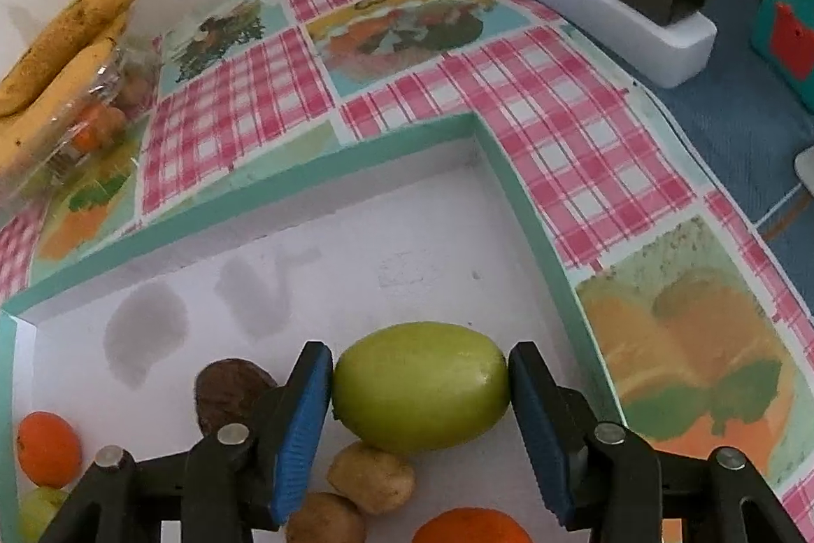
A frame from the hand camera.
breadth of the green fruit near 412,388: 4.8 cm.
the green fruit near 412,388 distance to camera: 10.5 cm.
